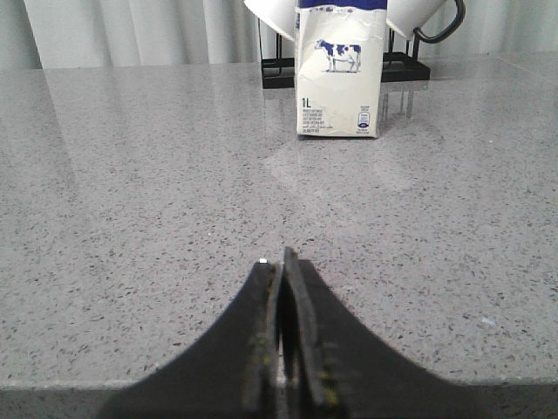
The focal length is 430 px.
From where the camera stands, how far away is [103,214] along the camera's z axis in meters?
0.291

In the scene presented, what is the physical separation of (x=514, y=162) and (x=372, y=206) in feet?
0.450

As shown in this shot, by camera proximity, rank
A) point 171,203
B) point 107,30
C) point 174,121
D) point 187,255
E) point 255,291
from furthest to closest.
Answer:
point 107,30 → point 174,121 → point 171,203 → point 187,255 → point 255,291

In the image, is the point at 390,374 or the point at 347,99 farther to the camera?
the point at 347,99

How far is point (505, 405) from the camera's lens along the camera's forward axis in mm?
170

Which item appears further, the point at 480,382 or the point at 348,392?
the point at 480,382

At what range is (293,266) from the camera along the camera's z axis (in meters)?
0.108

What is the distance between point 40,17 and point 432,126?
0.639m

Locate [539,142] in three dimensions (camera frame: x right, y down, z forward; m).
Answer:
(0.224, -0.042, 0.375)

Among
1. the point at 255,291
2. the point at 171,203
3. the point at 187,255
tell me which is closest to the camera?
the point at 255,291

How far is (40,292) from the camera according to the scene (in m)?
0.222

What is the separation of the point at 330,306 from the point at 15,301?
196mm

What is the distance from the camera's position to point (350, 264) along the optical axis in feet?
0.765

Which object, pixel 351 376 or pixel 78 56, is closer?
pixel 351 376

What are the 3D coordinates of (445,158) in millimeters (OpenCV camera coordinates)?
(135, -27, 351)

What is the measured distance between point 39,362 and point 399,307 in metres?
0.160

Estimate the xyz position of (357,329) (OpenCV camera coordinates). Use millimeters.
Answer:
(14, 25, 77)

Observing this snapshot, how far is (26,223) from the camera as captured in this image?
0.285 meters

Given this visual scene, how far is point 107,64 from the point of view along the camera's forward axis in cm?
74.5

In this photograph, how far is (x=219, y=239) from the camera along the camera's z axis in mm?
259

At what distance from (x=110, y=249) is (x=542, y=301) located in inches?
9.03

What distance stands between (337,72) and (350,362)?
1.072ft

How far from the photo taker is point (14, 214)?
0.296 meters
